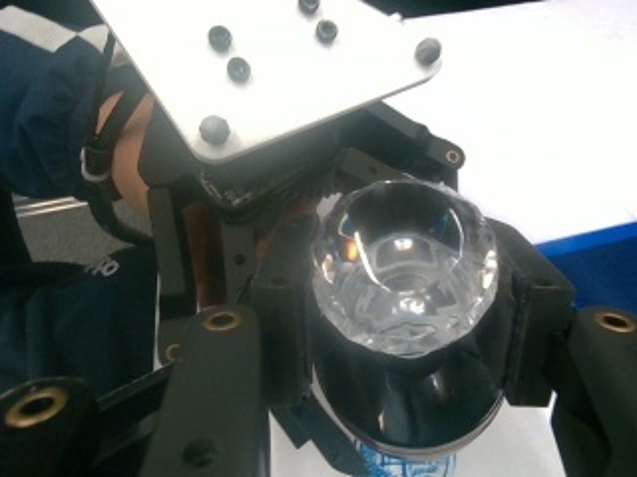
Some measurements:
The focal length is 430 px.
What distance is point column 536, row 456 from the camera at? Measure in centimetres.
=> 16.7
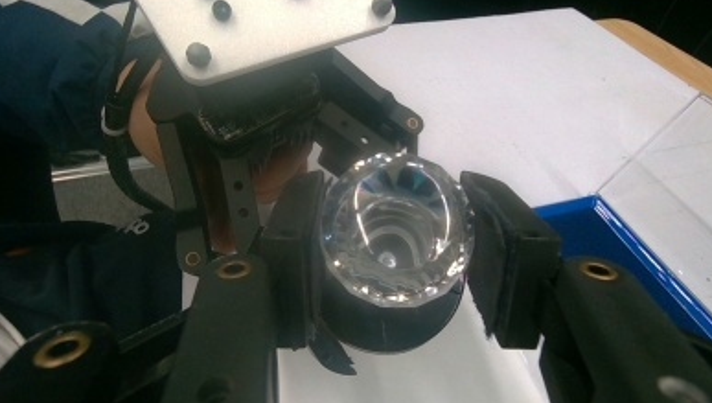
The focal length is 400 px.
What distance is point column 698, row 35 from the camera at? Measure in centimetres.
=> 117.7
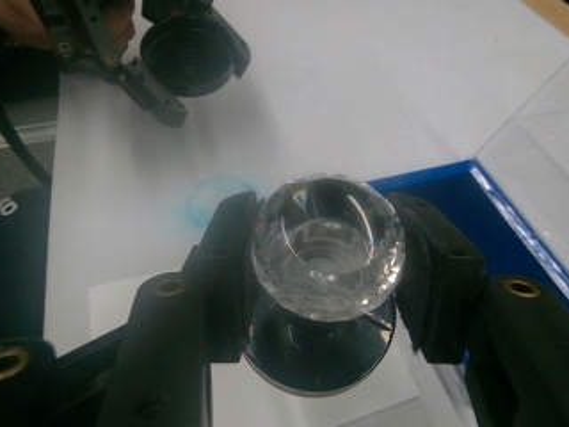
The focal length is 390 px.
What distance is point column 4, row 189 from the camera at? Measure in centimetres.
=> 104.7
